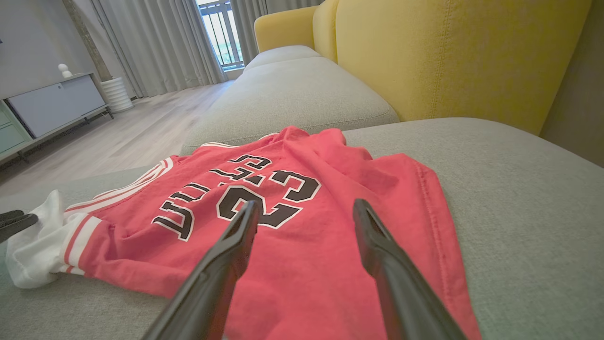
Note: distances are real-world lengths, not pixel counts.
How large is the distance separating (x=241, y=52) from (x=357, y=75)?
284.3 centimetres

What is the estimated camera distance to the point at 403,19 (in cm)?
51.8

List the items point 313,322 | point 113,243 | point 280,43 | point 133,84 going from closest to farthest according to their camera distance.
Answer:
point 313,322 → point 113,243 → point 280,43 → point 133,84

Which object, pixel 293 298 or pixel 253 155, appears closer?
pixel 293 298

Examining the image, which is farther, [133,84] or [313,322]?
[133,84]

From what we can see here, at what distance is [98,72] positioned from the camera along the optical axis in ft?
8.45

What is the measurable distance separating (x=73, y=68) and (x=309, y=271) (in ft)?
12.12

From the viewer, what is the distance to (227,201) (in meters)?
0.23

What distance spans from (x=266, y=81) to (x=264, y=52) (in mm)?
1668

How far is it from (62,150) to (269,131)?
2.34 metres

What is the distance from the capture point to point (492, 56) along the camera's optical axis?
0.43 metres

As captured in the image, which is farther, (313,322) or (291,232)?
(291,232)

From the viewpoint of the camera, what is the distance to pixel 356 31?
35.56 inches

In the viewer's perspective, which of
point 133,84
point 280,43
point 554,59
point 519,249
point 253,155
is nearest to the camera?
point 519,249

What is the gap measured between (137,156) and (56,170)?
0.61 m

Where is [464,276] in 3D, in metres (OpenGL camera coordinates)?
(0.106, -0.057, -0.149)

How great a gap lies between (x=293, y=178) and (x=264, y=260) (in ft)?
0.34

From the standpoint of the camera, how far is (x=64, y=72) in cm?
219.4

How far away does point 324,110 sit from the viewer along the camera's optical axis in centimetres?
56.4

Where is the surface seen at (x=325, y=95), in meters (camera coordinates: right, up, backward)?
(0.063, 0.253, -0.631)

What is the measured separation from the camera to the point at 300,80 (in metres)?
0.81

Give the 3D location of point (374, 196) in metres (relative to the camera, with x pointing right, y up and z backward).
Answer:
(0.064, -0.007, -0.206)

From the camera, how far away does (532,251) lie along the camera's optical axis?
6.27 inches
